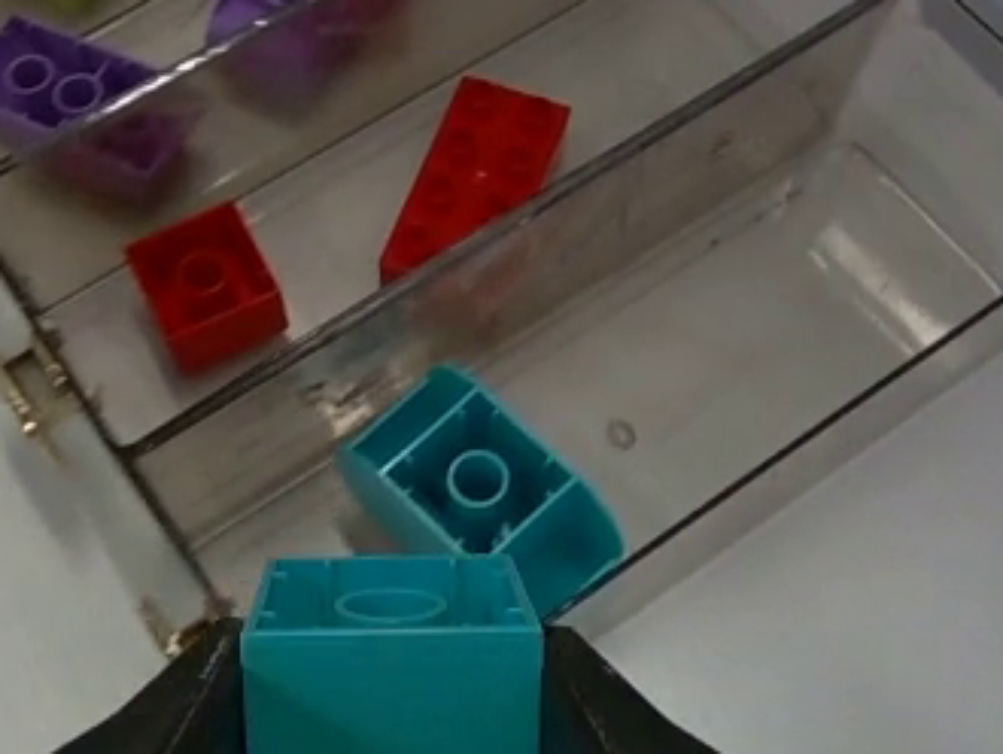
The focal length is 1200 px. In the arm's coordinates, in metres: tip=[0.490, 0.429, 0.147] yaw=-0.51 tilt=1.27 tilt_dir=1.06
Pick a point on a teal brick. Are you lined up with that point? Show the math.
Teal brick: at (387, 670)
Where the gripper would land, going straight down: (391, 649)
Gap right in the picture ≈ 0.000 m
Gap up in the picture ≈ -0.008 m
Picture right, in the arm's axes = (cos(yaw), sin(yaw)) = (cos(-0.51), sin(-0.51)) = (0.873, -0.488)
Picture up, in the arm's axes = (-sin(yaw), cos(yaw)) = (0.488, 0.873)
Move = gap right × picture right + gap up × picture up = 0.000 × (0.873, -0.488) + (-0.008) × (0.488, 0.873) = (-0.004, -0.007) m
New position = tip + move = (0.490, 0.429) + (-0.004, -0.007) = (0.486, 0.422) m
Distance to move = √((-0.004)² + (-0.007)²) = 0.008 m
Lined up (within 0.02 m)? 0.008 < 0.02, so yes
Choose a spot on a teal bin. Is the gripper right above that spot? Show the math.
Teal bin: at (843, 290)
Where the gripper would land, going straight down: (391, 649)
Gap right in the picture ≈ 0.119 m
Gap up in the picture ≈ 0.136 m
Picture right, in the arm's axes = (cos(yaw), sin(yaw)) = (cos(-0.51), sin(-0.51)) = (0.873, -0.488)
Picture up, in the arm's axes = (-sin(yaw), cos(yaw)) = (0.488, 0.873)
Move = gap right × picture right + gap up × picture up = 0.119 × (0.873, -0.488) + 0.136 × (0.488, 0.873) = (0.170, 0.061) m
New position = tip + move = (0.490, 0.429) + (0.170, 0.061) = (0.660, 0.490) m
Distance to move = √(0.170² + 0.061²) = 0.181 m
Lined up (within 0.02 m)? 0.181 ≥ 0.02, so no
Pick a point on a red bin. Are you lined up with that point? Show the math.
Red bin: at (706, 7)
Where the gripper would land, going straight down: (391, 649)
Gap right in the picture ≈ 0.091 m
Gap up in the picture ≈ 0.233 m
Picture right, in the arm's axes = (cos(yaw), sin(yaw)) = (cos(-0.51), sin(-0.51)) = (0.873, -0.488)
Picture up, in the arm's axes = (-sin(yaw), cos(yaw)) = (0.488, 0.873)
Move = gap right × picture right + gap up × picture up = 0.091 × (0.873, -0.488) + 0.233 × (0.488, 0.873) = (0.193, 0.159) m
New position = tip + move = (0.490, 0.429) + (0.193, 0.159) = (0.683, 0.588) m
Distance to move = √(0.193² + 0.159²) = 0.250 m
Lined up (within 0.02 m)? 0.250 ≥ 0.02, so no
